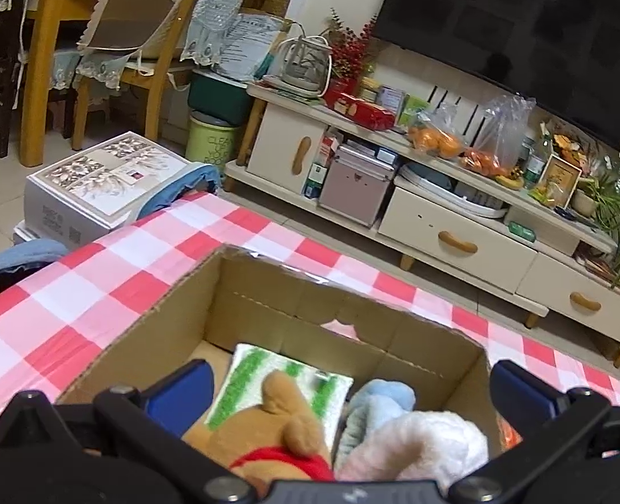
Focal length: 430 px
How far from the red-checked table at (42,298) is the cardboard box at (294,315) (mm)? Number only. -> 225
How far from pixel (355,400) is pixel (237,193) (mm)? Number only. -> 1374
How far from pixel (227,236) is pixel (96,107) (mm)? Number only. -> 1692
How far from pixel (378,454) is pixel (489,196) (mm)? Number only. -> 1298
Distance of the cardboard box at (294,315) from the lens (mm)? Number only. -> 307
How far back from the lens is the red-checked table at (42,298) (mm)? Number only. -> 320
